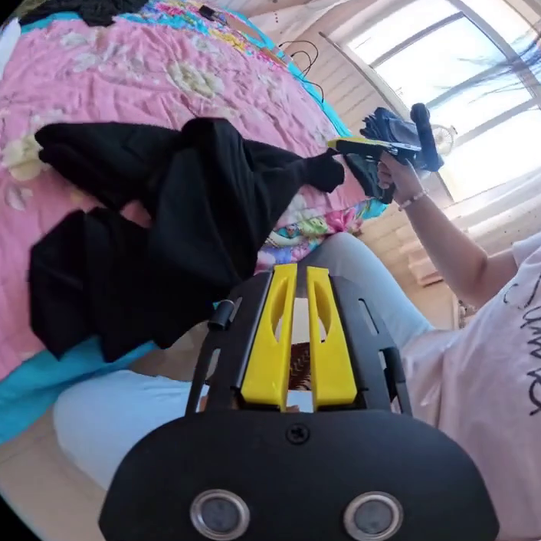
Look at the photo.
Question: From the camera, how far is point 460,96? Measure in millimetres. Reply in plain English.
Answer: 1014 mm from the camera.

Question: Answer this for the image: point 176,111 closer to the camera than point 300,84?
Answer: Yep

Question: please estimate depth for point 414,95
Measure in millimetres. Reply in plain English.
Answer: 1285 mm.

Question: distance camera point 374,383
Measure in millimetres. Reply in plain English.
Answer: Its depth is about 60 mm.

Question: Which is at a greater distance from the camera, point 437,316 or point 395,296? Reply in plain English.
Answer: My answer is point 437,316.

